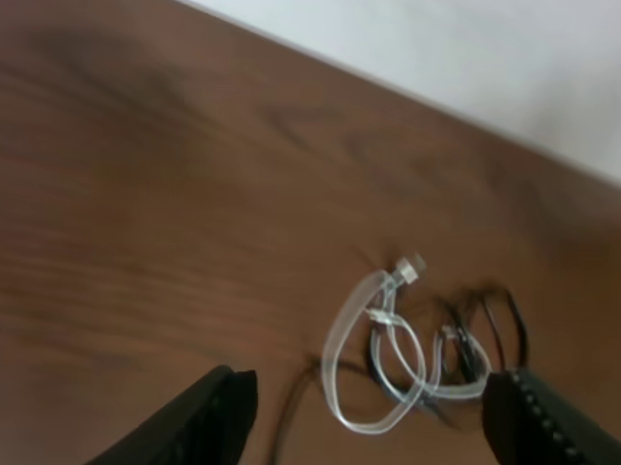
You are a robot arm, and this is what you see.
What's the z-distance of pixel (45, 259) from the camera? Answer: approx. 0.362 metres
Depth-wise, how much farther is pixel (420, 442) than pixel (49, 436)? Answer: approx. 0.128 metres
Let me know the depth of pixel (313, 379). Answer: approx. 0.428 metres
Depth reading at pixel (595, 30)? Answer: approx. 0.494 metres
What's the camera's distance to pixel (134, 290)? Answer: approx. 0.384 metres
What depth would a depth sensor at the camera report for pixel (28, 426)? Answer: approx. 0.328 metres
